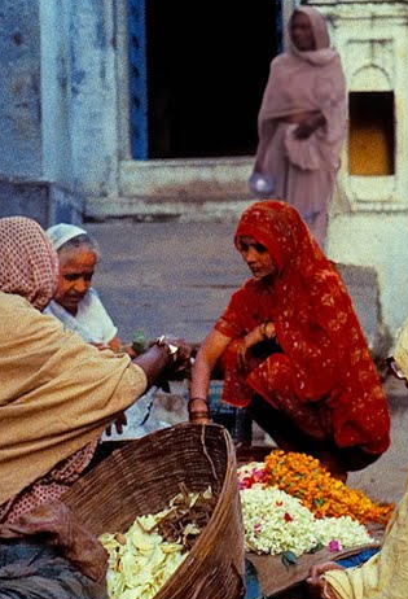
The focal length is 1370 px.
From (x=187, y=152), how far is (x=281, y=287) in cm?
1307

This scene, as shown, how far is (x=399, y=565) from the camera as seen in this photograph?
2.88 m

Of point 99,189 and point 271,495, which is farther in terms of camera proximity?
point 99,189

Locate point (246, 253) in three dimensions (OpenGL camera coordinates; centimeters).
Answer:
(18, 19, -564)

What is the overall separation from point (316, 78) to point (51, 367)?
524 centimetres

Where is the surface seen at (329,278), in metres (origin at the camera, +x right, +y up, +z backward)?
(0.52, 0.09, -5.68)

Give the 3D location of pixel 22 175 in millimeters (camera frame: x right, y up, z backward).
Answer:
(-1253, 853, -9403)

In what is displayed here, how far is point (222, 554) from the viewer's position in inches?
146

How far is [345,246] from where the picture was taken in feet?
37.4

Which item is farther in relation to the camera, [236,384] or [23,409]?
[236,384]

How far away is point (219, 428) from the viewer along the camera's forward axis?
4.40 meters

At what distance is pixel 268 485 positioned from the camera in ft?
17.4

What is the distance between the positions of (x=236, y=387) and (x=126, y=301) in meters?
3.27

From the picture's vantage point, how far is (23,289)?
4552 millimetres

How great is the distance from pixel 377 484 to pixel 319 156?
9.44 ft

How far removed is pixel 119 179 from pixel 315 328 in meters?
6.21

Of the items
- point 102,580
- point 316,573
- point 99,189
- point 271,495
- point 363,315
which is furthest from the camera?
point 99,189

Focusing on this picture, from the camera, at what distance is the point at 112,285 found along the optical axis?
9.32 meters

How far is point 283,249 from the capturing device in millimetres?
5607

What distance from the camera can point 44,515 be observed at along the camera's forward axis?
373 centimetres

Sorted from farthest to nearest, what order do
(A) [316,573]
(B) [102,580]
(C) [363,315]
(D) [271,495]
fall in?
(C) [363,315]
(D) [271,495]
(B) [102,580]
(A) [316,573]

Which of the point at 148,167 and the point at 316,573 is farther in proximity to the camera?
the point at 148,167

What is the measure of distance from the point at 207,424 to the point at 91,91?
24.4ft
